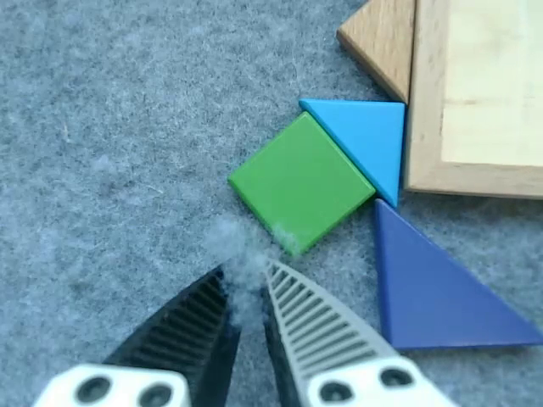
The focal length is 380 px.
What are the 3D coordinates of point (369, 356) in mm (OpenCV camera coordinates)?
(21, 32, 81)

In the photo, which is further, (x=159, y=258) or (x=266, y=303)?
(x=159, y=258)

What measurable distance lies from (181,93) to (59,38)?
51mm

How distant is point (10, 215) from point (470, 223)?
0.159 meters

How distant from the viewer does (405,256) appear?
11.7cm

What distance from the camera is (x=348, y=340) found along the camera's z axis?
8.8cm

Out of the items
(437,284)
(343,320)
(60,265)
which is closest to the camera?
(343,320)

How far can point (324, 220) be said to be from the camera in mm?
119

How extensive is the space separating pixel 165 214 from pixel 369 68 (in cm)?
8.5

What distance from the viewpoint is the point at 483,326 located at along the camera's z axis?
11.3cm

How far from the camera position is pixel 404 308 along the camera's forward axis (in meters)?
0.116

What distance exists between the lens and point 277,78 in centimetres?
13.3

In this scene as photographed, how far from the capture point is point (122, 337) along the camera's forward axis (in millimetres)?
132

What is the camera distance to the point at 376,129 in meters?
0.121

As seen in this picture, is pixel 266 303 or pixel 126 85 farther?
pixel 126 85

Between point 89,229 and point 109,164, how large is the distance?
0.024m

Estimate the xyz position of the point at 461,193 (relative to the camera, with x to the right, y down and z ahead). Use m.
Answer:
(0.058, -0.003, 0.119)

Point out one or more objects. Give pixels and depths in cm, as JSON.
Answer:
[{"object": "light blue triangle", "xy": [366, 140], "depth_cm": 12.1}, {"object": "large dark blue triangle", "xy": [433, 292], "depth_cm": 11.5}, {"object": "green square", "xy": [300, 182], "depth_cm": 12.1}]
